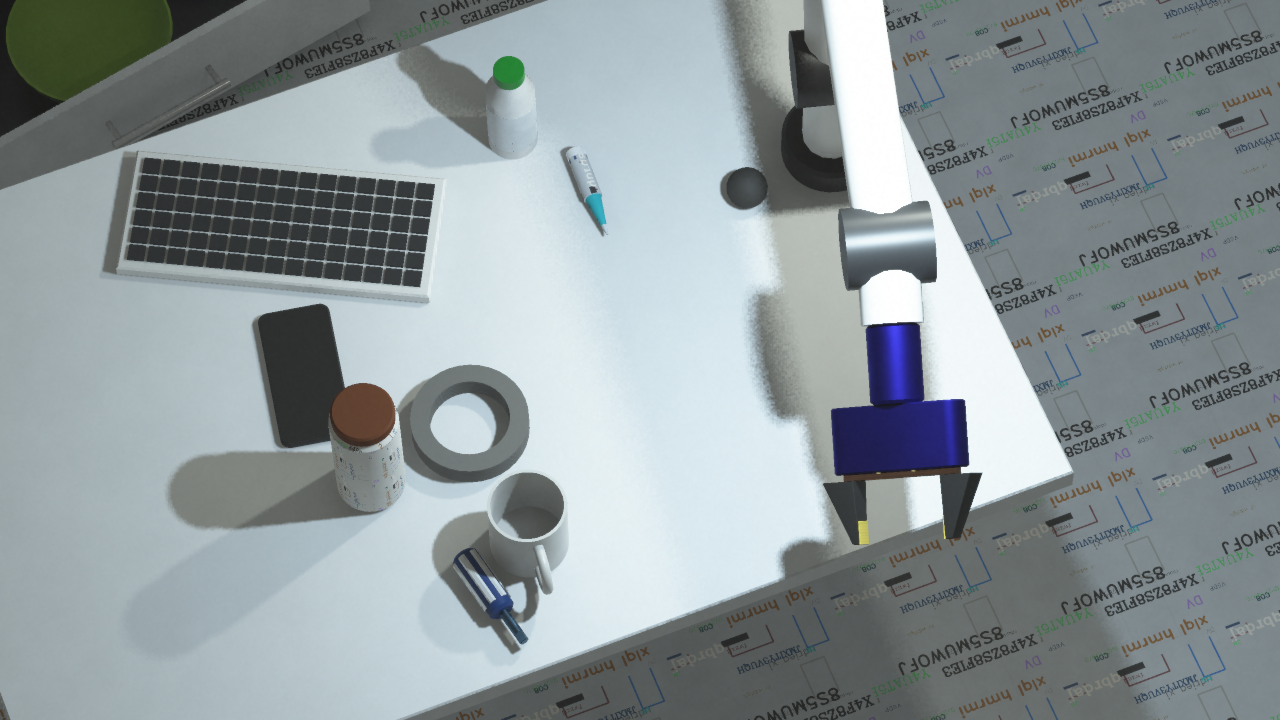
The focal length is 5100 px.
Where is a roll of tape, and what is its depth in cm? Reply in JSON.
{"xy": [459, 385], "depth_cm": 480.1}
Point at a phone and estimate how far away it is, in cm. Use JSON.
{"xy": [301, 371], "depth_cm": 482.0}
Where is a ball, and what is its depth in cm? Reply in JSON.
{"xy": [747, 187], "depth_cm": 487.2}
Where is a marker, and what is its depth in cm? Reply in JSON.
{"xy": [587, 183], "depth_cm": 489.8}
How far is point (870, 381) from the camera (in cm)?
452.3
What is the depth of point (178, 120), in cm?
599.7
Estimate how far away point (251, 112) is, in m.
4.958
